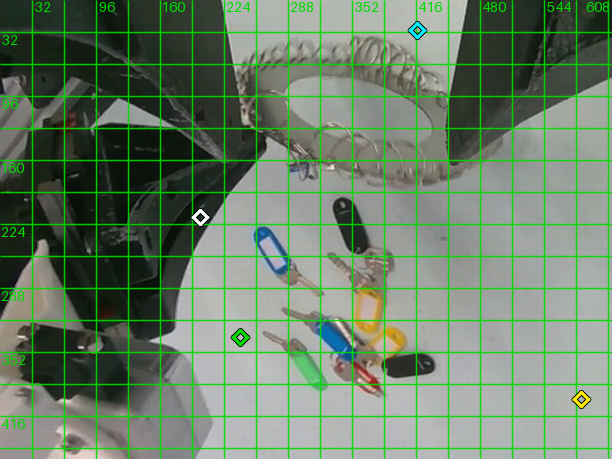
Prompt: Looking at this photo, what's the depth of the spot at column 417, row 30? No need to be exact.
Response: The distance between the camera and the spot at column 417, row 30 comes out to 32 cm.

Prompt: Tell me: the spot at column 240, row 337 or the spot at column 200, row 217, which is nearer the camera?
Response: For the spot at column 240, row 337 versus the spot at column 200, row 217, closer to the camera is the spot at column 200, row 217.

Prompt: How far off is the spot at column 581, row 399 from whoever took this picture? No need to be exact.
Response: The depth of the spot at column 581, row 399 is 36 cm.

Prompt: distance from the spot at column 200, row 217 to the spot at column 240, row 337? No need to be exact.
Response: The straight-line distance between the spot at column 200, row 217 and the spot at column 240, row 337 is 36 cm.

